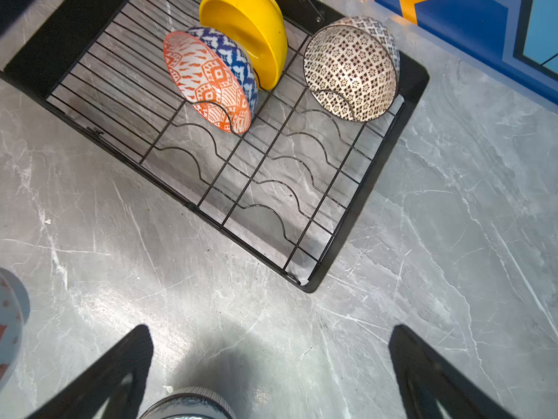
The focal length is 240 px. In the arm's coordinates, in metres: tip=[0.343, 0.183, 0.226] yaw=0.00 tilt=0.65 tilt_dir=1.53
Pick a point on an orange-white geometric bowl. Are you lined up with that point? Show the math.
Orange-white geometric bowl: at (202, 76)
Spot straight below the gripper: (267, 276)
Gap right in the picture ≈ -0.084 m
Gap up in the picture ≈ 0.237 m
Picture right, in the arm's axes = (cos(yaw), sin(yaw)) = (cos(0.00), sin(0.00)) = (1.000, 0.000)
Picture up, in the arm's axes = (-sin(yaw), cos(yaw)) = (0.000, 1.000)
Move = gap right × picture right + gap up × picture up = -0.084 × (1.000, 0.000) + 0.237 × (0.000, 1.000) = (-0.084, 0.237) m
Target = tip + move = (0.343, 0.183) + (-0.084, 0.237) = (0.259, 0.420) m
Distance to move = √((-0.084)² + 0.237²) = 0.251 m
Lined up (within 0.02 m)? 0.251 ≥ 0.02, so no
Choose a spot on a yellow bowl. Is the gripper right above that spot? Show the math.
Yellow bowl: at (249, 21)
Spot straight below the gripper: (267, 276)
Gap right in the picture ≈ -0.021 m
Gap up in the picture ≈ 0.257 m
Picture right, in the arm's axes = (cos(yaw), sin(yaw)) = (cos(0.00), sin(0.00)) = (1.000, 0.000)
Picture up, in the arm's axes = (-sin(yaw), cos(yaw)) = (0.000, 1.000)
Move = gap right × picture right + gap up × picture up = -0.021 × (1.000, 0.000) + 0.257 × (0.000, 1.000) = (-0.021, 0.257) m
Target = tip + move = (0.343, 0.183) + (-0.021, 0.257) = (0.322, 0.440) m
Distance to move = √((-0.021)² + 0.257²) = 0.258 m
Lined up (within 0.02 m)? 0.258 ≥ 0.02, so no
